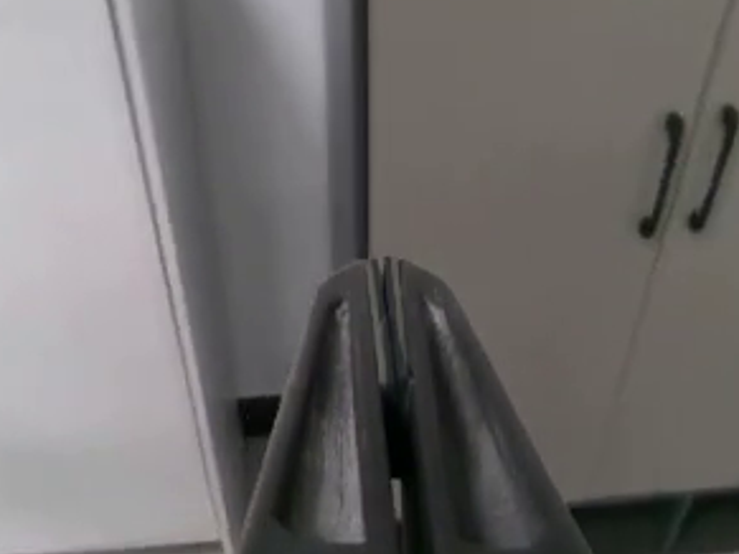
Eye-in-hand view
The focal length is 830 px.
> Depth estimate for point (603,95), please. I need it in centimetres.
71.4
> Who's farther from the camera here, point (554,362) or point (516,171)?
point (554,362)
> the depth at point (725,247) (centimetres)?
86.8
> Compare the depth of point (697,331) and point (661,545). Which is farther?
point (661,545)
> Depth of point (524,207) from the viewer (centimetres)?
77.9
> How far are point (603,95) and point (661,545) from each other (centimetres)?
75.2
